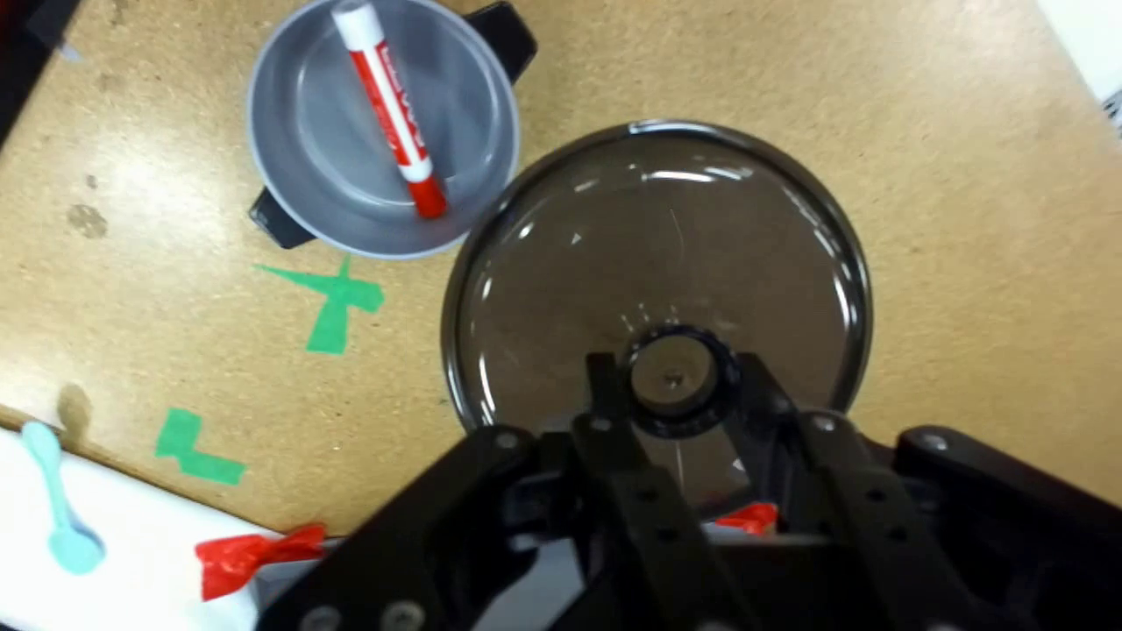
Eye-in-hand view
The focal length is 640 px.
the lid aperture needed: 8.4 centimetres
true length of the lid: 12.3 centimetres
